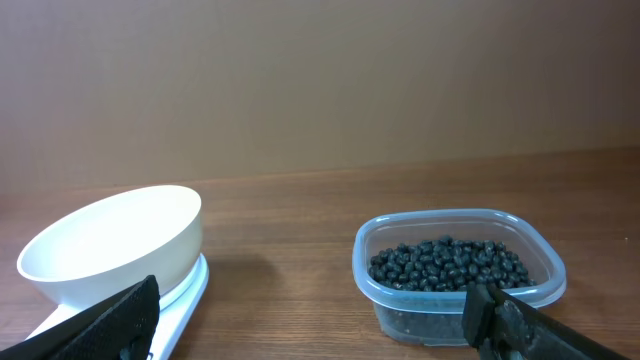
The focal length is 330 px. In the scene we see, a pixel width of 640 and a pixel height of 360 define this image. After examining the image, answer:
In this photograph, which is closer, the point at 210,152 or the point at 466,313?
the point at 466,313

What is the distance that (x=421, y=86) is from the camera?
554 millimetres

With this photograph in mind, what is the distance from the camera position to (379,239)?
328 millimetres

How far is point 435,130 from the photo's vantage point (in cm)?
58.6

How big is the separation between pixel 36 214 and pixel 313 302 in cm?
61.3

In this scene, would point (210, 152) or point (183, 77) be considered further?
point (210, 152)

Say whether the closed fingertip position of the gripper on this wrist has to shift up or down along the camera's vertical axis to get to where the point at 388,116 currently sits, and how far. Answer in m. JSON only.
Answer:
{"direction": "up", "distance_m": 0.148}

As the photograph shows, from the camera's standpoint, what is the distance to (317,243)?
428mm

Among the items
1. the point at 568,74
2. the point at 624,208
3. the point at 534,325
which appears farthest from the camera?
the point at 568,74

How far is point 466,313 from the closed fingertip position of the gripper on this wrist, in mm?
46

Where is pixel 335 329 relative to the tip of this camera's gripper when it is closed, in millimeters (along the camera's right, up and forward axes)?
(18, -107, 211)

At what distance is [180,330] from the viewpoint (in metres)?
0.31

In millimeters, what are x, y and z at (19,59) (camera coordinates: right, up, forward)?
(-552, 223, 597)

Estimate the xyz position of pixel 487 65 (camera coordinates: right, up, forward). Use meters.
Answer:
(0.281, 0.187, 0.529)

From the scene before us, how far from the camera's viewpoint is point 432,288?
26.5 centimetres

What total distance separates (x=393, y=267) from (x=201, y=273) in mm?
216

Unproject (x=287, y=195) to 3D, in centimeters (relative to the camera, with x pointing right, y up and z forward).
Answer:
(-5.0, -2.8, 56.2)

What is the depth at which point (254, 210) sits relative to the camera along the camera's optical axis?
530 mm

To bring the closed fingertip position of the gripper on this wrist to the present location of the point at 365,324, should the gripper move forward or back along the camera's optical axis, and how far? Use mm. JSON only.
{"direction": "forward", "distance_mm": 212}

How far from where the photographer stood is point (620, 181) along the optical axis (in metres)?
0.47

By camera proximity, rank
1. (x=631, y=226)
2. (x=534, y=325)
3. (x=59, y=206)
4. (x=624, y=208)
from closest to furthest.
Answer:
1. (x=534, y=325)
2. (x=631, y=226)
3. (x=624, y=208)
4. (x=59, y=206)

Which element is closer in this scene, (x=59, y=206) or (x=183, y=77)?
(x=183, y=77)

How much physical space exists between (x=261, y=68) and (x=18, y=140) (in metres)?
0.55

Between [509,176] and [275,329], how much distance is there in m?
0.44

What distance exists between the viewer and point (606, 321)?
0.912ft

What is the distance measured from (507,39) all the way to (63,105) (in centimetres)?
81.2

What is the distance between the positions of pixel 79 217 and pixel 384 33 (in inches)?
19.58
